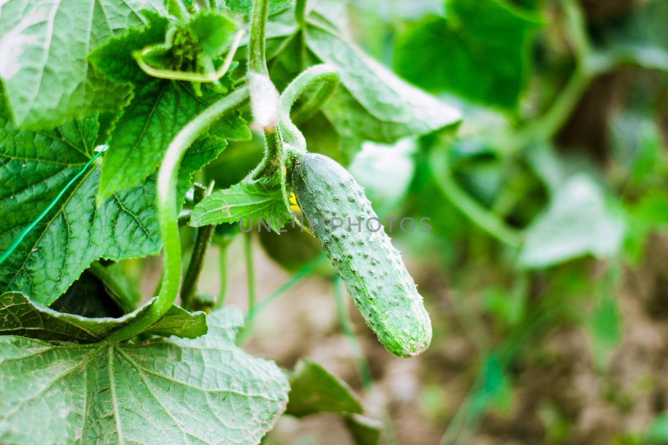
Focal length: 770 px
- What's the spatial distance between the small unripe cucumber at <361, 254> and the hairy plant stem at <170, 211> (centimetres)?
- Approximately 8.2 cm
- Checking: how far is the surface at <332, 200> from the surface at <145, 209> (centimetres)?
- Approximately 7.6 cm
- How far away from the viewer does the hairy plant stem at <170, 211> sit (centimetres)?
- Approximately 27.4 cm
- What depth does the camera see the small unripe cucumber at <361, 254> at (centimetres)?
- Approximately 31.4 cm
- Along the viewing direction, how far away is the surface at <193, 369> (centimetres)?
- Approximately 32.9 cm
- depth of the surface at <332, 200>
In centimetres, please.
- Approximately 31.7 cm
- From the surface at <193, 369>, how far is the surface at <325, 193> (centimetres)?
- Approximately 9.5 cm
